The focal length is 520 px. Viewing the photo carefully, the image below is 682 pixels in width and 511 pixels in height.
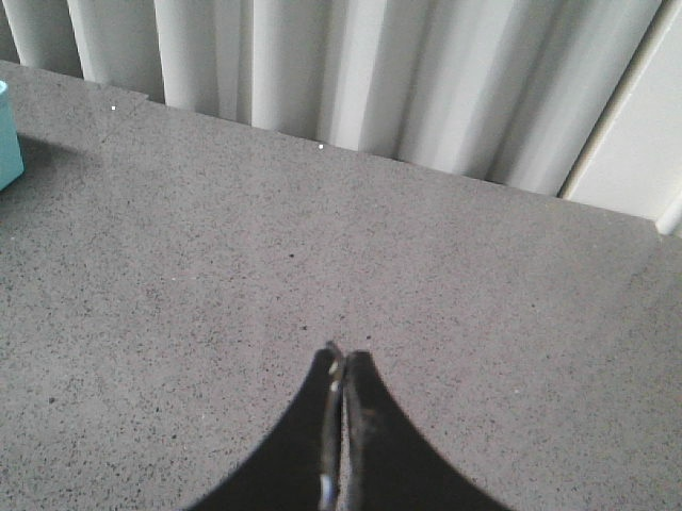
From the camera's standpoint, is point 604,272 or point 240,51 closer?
point 604,272

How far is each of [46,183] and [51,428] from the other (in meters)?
0.291

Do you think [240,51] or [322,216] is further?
[240,51]

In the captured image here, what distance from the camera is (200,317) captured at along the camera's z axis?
47.3 cm

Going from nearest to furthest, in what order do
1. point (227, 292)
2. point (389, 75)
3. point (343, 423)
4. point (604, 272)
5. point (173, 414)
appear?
point (343, 423), point (173, 414), point (227, 292), point (604, 272), point (389, 75)

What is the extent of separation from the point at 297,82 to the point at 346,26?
9.8 centimetres

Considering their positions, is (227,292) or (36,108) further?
(36,108)

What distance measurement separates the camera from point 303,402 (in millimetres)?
88

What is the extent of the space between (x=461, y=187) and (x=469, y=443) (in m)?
0.339

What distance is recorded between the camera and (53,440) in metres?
0.380

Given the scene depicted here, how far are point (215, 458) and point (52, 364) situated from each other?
0.155 meters

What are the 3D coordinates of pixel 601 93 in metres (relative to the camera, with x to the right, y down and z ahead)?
(0.283, -0.167, 0.581)

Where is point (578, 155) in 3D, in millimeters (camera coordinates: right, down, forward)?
(288, -109, 650)

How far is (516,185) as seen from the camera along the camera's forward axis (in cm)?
70.4

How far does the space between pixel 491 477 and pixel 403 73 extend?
45.7 cm

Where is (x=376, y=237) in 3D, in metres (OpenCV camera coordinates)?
(0.035, -0.007, 0.579)

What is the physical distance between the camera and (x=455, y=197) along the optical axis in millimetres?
649

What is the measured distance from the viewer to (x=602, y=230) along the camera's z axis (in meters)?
0.639

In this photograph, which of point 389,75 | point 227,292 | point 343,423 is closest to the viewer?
point 343,423

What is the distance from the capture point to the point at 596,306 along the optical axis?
54.8 centimetres

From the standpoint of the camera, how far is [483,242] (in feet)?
1.957

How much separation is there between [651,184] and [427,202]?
0.878 feet

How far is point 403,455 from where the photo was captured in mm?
73
